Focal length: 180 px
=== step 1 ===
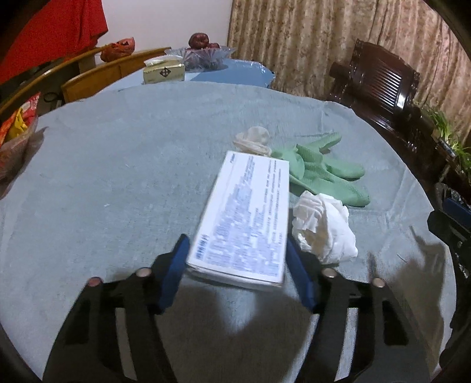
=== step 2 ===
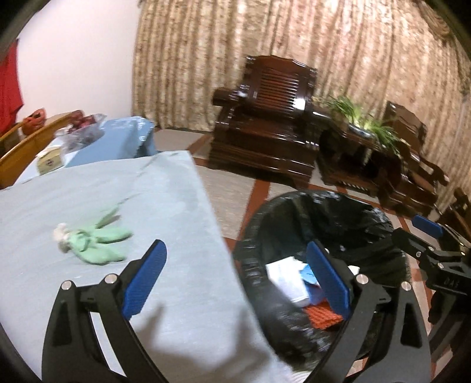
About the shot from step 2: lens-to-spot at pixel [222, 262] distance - 23 cm
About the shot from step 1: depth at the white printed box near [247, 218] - 11 cm
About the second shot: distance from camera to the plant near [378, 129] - 116 cm
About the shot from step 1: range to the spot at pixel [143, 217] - 14 cm
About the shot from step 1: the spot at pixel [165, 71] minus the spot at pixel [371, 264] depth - 25 cm
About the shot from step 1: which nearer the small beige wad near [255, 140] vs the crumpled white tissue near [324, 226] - the crumpled white tissue
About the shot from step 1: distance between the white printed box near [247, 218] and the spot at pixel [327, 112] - 35 cm
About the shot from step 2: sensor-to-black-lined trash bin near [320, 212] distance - 38 cm
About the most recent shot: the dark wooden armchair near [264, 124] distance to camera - 143 cm
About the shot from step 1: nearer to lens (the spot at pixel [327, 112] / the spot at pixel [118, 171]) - the spot at pixel [118, 171]
